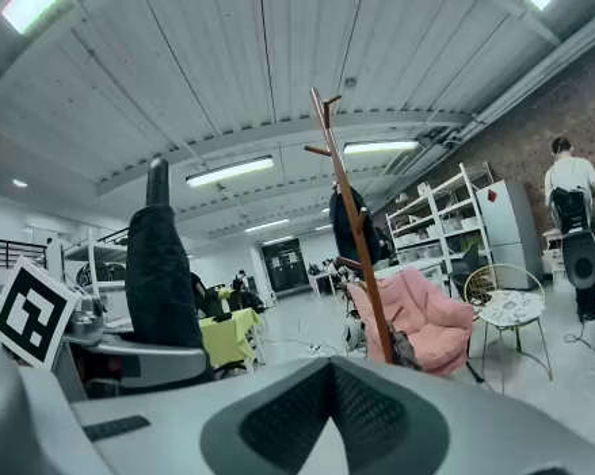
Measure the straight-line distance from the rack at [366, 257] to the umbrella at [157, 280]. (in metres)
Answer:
approximately 0.53 meters
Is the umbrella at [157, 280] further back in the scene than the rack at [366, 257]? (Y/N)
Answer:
N
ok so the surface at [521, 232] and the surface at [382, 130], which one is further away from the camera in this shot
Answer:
the surface at [382, 130]
